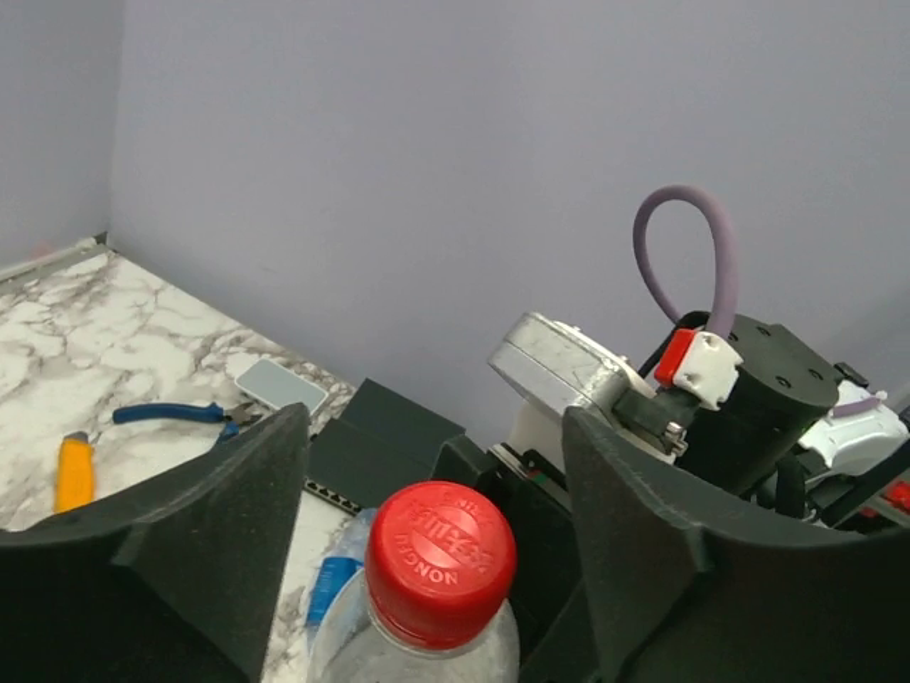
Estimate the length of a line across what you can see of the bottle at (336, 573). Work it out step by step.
Real size ~ 13.6 cm
Opposite edges: (304, 626), (375, 509)
Apparent size = sqrt((375 - 304)**2 + (626 - 509)**2) = 137 px
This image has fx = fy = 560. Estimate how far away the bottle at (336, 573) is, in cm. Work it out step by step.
Distance = focal length * real size / apparent size = 560 * 13.6 / 137 = 55.6 cm
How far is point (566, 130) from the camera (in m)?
0.597
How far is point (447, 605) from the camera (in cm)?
10.7
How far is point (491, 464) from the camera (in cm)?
20.9
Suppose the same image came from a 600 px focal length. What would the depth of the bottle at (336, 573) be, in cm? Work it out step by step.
Distance = focal length * real size / apparent size = 600 * 13.6 / 137 = 59.6 cm
